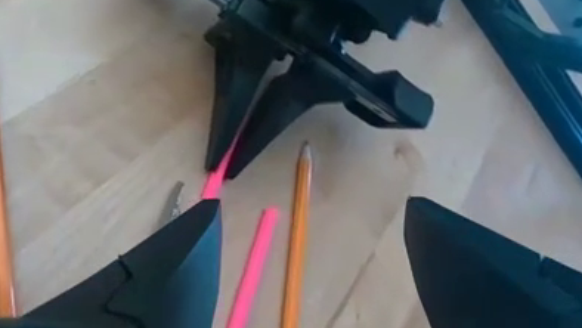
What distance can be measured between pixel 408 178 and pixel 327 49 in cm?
13.8

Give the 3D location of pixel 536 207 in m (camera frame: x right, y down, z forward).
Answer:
(0.231, 0.041, 0.461)

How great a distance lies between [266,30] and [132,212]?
4.56 inches

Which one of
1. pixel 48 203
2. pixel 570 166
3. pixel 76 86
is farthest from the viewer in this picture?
pixel 570 166

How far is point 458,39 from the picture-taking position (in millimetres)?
462

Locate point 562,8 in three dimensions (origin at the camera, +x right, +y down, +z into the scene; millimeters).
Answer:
(484, -279, 855)

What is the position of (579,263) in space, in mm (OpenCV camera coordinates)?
(281, 97, 480)

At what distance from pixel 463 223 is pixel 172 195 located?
6.82 inches

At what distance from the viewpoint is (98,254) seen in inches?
8.28

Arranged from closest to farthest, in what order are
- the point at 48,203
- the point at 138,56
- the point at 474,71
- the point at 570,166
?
1. the point at 48,203
2. the point at 138,56
3. the point at 474,71
4. the point at 570,166

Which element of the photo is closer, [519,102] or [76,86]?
[76,86]

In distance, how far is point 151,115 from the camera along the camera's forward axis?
244mm

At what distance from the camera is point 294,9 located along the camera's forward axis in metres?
0.253

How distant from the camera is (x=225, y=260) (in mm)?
248

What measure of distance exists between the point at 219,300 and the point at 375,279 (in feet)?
0.368

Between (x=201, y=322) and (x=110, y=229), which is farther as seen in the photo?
(x=110, y=229)

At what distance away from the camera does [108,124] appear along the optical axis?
0.750 feet

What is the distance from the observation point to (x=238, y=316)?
0.243 metres

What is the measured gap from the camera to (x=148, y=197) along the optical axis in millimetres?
231

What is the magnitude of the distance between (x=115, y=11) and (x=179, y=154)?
84 millimetres

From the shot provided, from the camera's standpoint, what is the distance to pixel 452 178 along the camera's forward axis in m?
0.391

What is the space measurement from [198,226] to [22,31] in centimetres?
18.2

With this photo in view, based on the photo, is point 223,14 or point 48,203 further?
point 223,14
